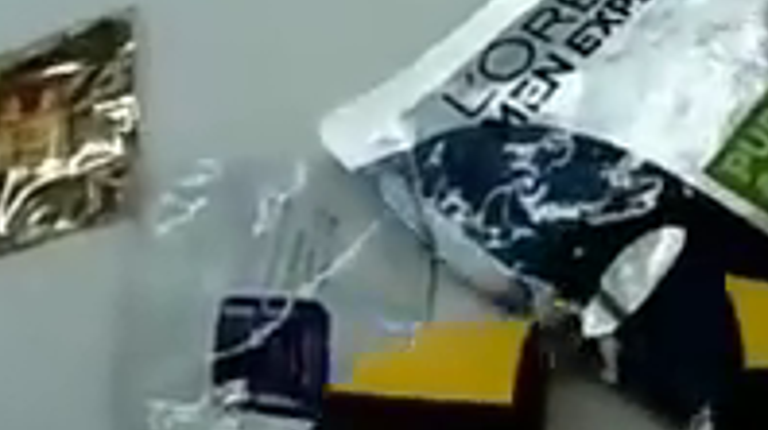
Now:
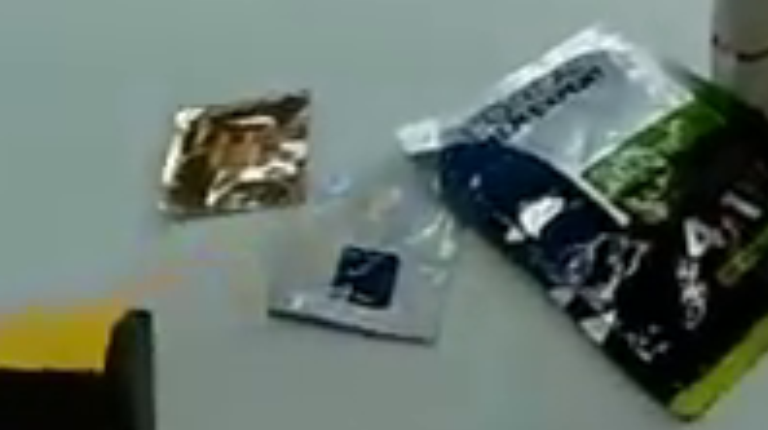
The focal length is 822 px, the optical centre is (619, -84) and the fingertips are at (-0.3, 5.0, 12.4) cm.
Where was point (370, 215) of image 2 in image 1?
[259, 226]
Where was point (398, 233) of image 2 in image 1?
[313, 257]
